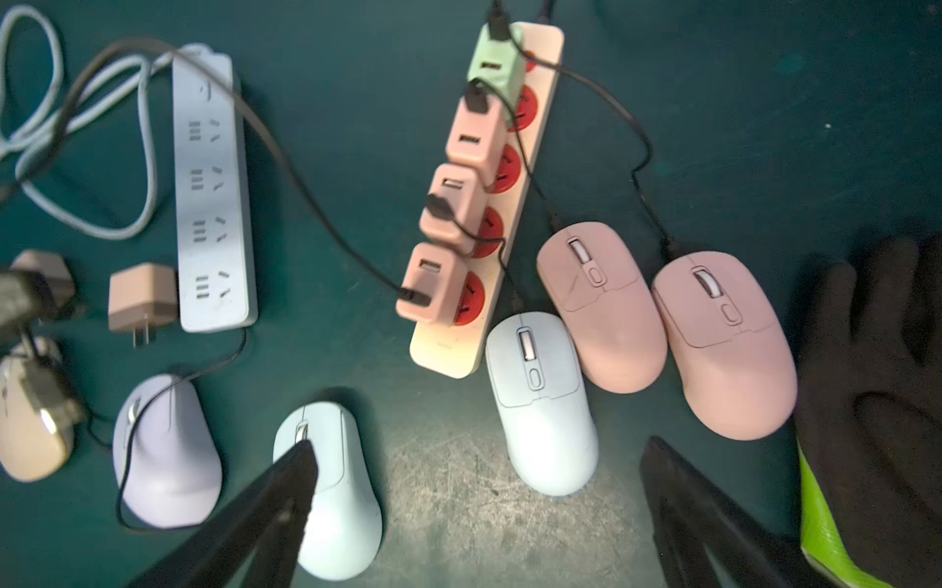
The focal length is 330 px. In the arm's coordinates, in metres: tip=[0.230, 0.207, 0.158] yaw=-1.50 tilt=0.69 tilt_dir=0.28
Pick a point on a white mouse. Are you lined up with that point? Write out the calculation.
White mouse: pixel (539, 401)
Where the gripper would land if lowered straight down: (510, 406)
Offset right in the picture: about 0.018 m
Offset up in the picture: about 0.004 m
Picture right, in the arm's axes = (cos(yaw), sin(yaw)) = (cos(-1.50), sin(-1.50)) = (0.071, -0.997)
Picture up, in the arm's axes = (-sin(yaw), cos(yaw)) = (0.997, 0.071)
Move = offset right * picture right + offset up * picture up = 0.018 * (0.071, -0.997) + 0.004 * (0.997, 0.071) = (0.005, -0.018) m
Target = tip + move = (0.230, 0.207) + (0.005, -0.018) = (0.235, 0.189) m
Length of the move = sqrt(0.005^2 + (-0.018)^2) = 0.019 m
Lined up (within 0.02 m)? 0.019 < 0.02, so yes
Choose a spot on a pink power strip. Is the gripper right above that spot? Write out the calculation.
Pink power strip: pixel (444, 351)
Where the gripper would land if lowered straight down: (510, 406)
Offset right in the picture: about -0.044 m
Offset up in the picture: about 0.032 m
Picture right, in the arm's axes = (cos(yaw), sin(yaw)) = (cos(-1.50), sin(-1.50)) = (0.071, -0.997)
Picture up, in the arm's axes = (-sin(yaw), cos(yaw)) = (0.997, 0.071)
Move = offset right * picture right + offset up * picture up = -0.044 * (0.071, -0.997) + 0.032 * (0.997, 0.071) = (0.029, 0.046) m
Target = tip + move = (0.230, 0.207) + (0.029, 0.046) = (0.259, 0.253) m
Length of the move = sqrt(0.029^2 + 0.046^2) = 0.054 m
Lined up (within 0.02 m)? 0.054 >= 0.02, so no
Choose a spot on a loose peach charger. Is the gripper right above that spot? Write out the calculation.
Loose peach charger: pixel (142, 296)
Where the gripper would land if lowered straight down: (510, 406)
Offset right in the picture: about -0.300 m
Offset up in the picture: about 0.071 m
Picture right, in the arm's axes = (cos(yaw), sin(yaw)) = (cos(-1.50), sin(-1.50)) = (0.071, -0.997)
Picture up, in the arm's axes = (-sin(yaw), cos(yaw)) = (0.997, 0.071)
Move = offset right * picture right + offset up * picture up = -0.300 * (0.071, -0.997) + 0.071 * (0.997, 0.071) = (0.049, 0.304) m
Target = tip + move = (0.230, 0.207) + (0.049, 0.304) = (0.279, 0.511) m
Length of the move = sqrt(0.049^2 + 0.304^2) = 0.308 m
Lined up (within 0.02 m)? 0.308 >= 0.02, so no
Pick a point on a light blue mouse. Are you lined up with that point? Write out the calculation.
Light blue mouse: pixel (326, 489)
Where the gripper would land if lowered straight down: (510, 406)
Offset right in the picture: about -0.121 m
Offset up in the picture: about -0.053 m
Picture right, in the arm's axes = (cos(yaw), sin(yaw)) = (cos(-1.50), sin(-1.50)) = (0.071, -0.997)
Picture up, in the arm's axes = (-sin(yaw), cos(yaw)) = (0.997, 0.071)
Move = offset right * picture right + offset up * picture up = -0.121 * (0.071, -0.997) + (-0.053) * (0.997, 0.071) = (-0.061, 0.117) m
Target = tip + move = (0.230, 0.207) + (-0.061, 0.117) = (0.169, 0.324) m
Length of the move = sqrt((-0.061)^2 + 0.117^2) = 0.132 m
Lined up (within 0.02 m)? 0.132 >= 0.02, so no
